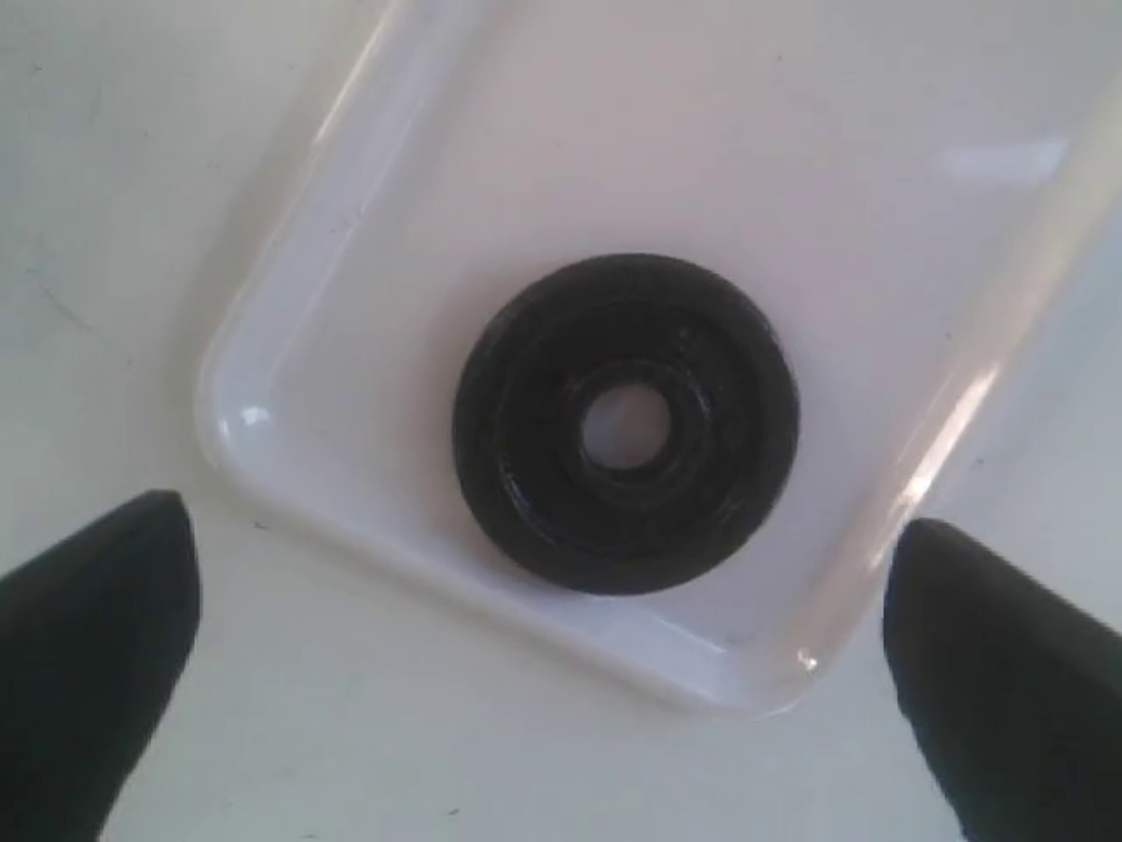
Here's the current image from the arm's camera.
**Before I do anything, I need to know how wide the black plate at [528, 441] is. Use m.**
0.095 m.

